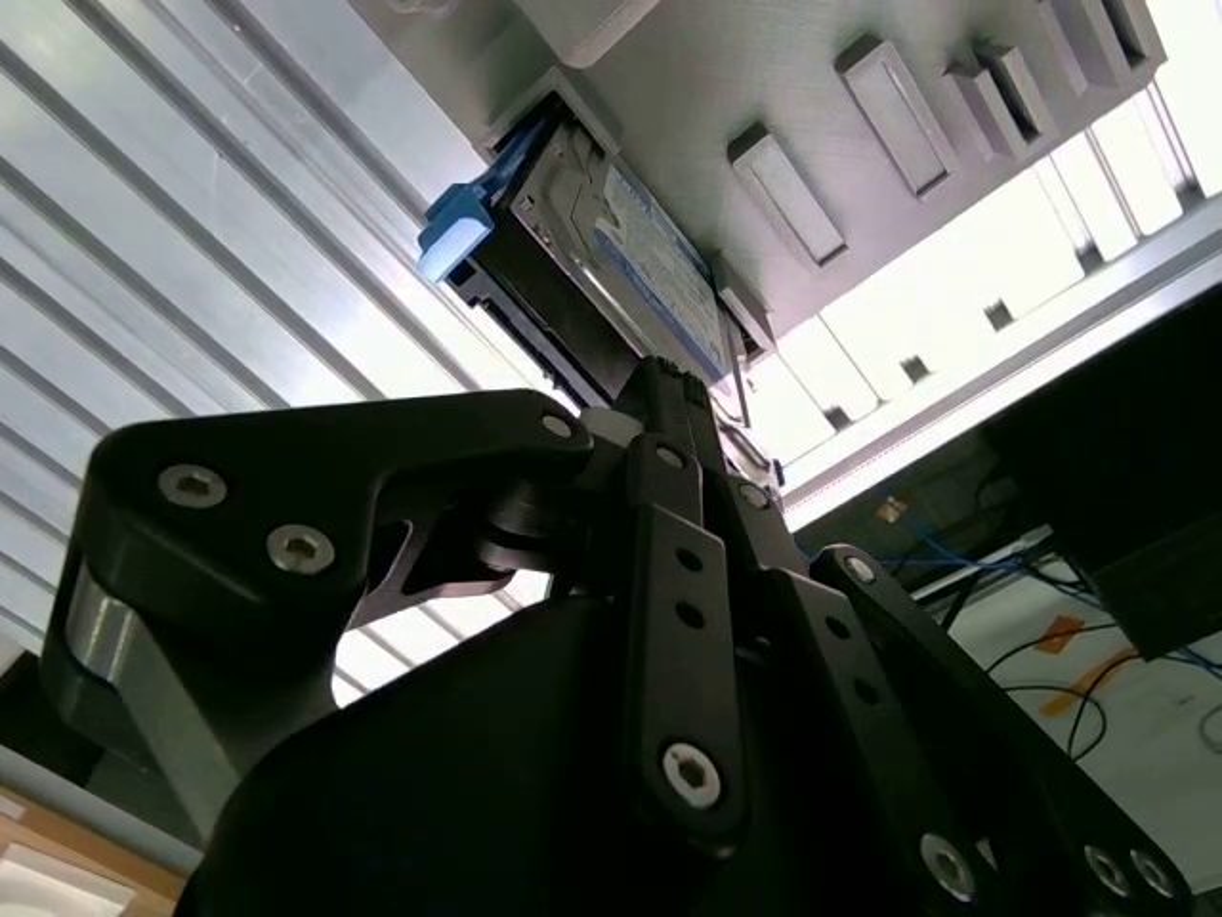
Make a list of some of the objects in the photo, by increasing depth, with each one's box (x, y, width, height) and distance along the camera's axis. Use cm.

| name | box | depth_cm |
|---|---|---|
| hard drive | [451, 117, 324, 361] | 17.1 |
| gray slotted fixture | [836, 34, 123, 165] | 25.8 |
| gray slotted fixture | [949, 44, 107, 115] | 25.9 |
| gray slotted fixture | [349, 0, 816, 334] | 26.9 |
| gray slotted fixture | [729, 126, 115, 140] | 28.6 |
| black box | [987, 287, 235, 372] | 109.6 |

